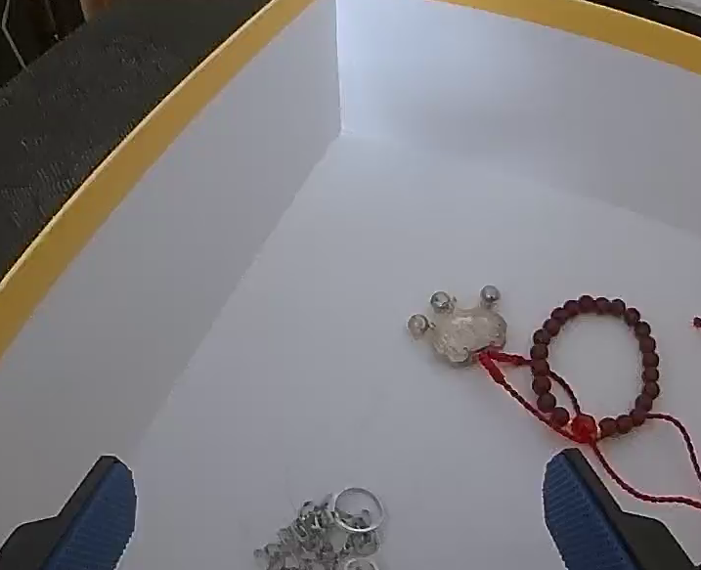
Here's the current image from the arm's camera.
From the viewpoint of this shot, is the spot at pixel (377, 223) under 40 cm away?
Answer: yes
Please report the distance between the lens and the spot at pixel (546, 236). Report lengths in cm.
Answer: about 28.2 cm
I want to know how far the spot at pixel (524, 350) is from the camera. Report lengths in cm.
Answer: about 24.3 cm
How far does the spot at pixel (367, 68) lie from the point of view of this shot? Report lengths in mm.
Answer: about 291 mm
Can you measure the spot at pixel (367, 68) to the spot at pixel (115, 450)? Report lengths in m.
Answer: about 0.214 m
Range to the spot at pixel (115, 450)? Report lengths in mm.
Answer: about 201 mm
